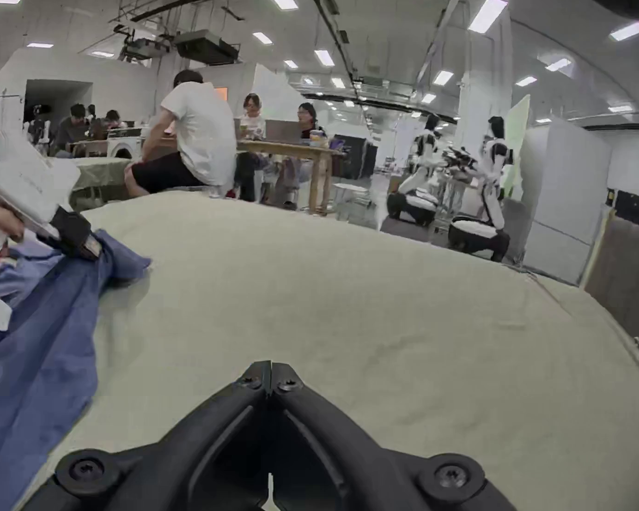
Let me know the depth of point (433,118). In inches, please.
122.8
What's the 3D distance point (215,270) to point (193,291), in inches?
3.6
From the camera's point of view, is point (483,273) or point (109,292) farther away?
point (483,273)
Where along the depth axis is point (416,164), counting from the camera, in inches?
133.5
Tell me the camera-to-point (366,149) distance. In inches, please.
312.4
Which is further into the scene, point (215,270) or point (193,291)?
point (215,270)
